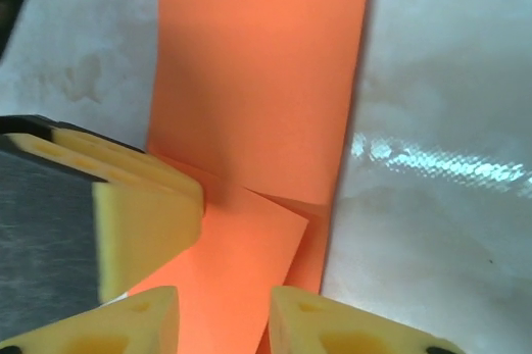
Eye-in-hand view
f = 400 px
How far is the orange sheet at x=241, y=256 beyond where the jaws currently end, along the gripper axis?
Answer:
0.05 metres
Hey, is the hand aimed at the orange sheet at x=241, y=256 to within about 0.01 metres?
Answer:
No
